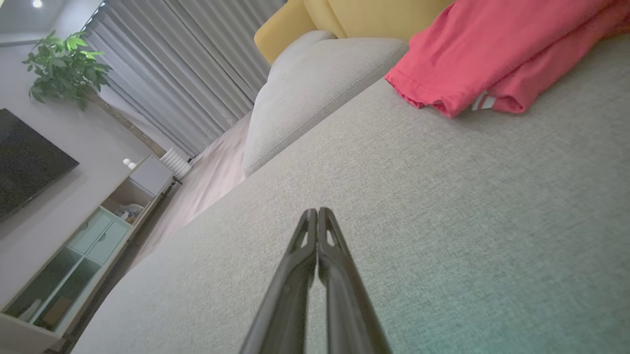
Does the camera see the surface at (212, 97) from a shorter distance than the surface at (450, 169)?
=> no
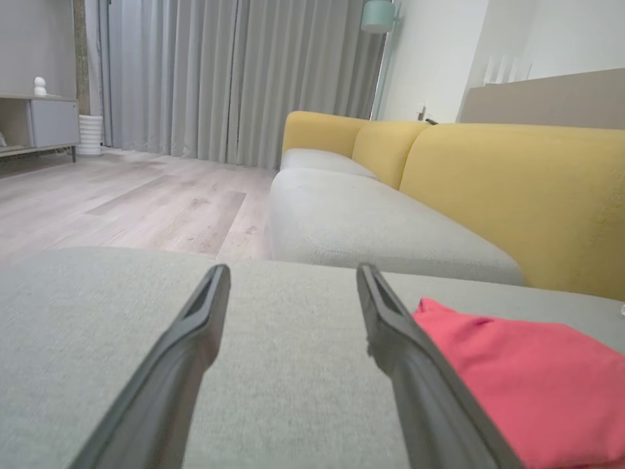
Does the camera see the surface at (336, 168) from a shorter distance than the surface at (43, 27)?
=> yes
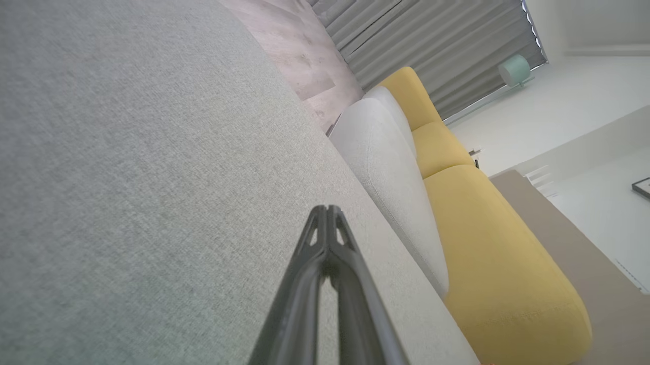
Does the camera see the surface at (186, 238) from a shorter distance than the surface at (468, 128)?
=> yes
